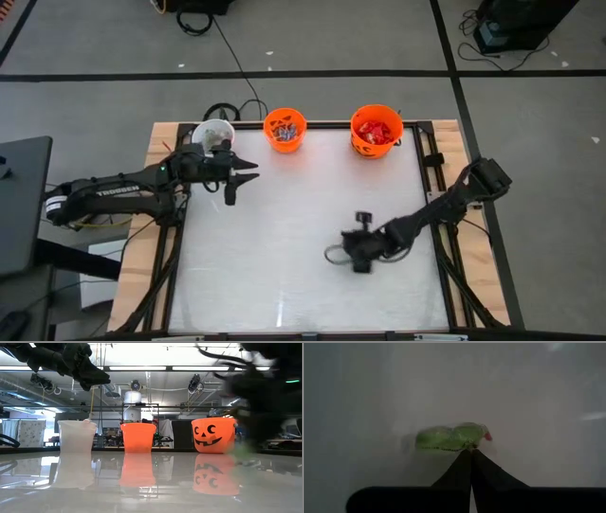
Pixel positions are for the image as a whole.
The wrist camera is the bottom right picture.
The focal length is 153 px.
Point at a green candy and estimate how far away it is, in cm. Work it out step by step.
Position in the image: (451, 437)
Edge pixels: (415, 442), (489, 434)
Apparent span = √((489 − 415)² + (442 − 434)²) = 74 px
True span ≈ 6.0 cm
Depth = focal length × true span / apparent span = 153 × 6.0 / 74 = 12.4 cm
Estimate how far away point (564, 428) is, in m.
0.14
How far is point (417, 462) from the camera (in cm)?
11.5
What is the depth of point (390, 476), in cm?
11.1
